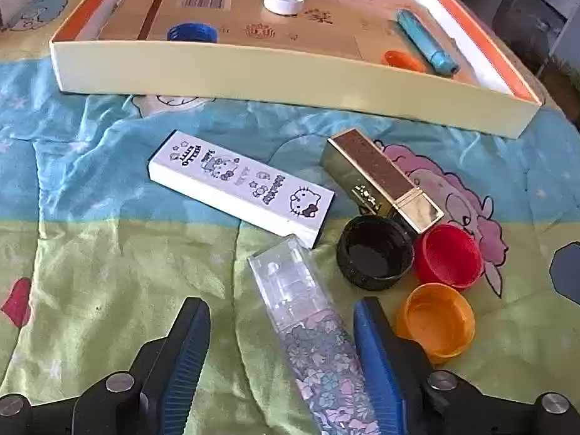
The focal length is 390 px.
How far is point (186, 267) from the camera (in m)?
0.14
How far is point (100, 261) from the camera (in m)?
0.13
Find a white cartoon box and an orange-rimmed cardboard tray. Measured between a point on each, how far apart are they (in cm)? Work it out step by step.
White cartoon box: pixel (240, 193), depth ≈ 15.2 cm
Orange-rimmed cardboard tray: pixel (291, 75), depth ≈ 19.0 cm
Gap in the image plane ≈ 6.6 cm
Depth gap = 19.0 - 15.2 = 3.8 cm
Distance = sqrt(gap in the image plane^2 + depth gap^2) = sqrt(6.6^2 + 3.8^2) = 7.6 cm
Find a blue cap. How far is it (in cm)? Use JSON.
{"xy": [193, 32], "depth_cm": 21.7}
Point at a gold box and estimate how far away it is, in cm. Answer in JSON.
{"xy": [377, 178], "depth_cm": 16.1}
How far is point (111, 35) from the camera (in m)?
0.22
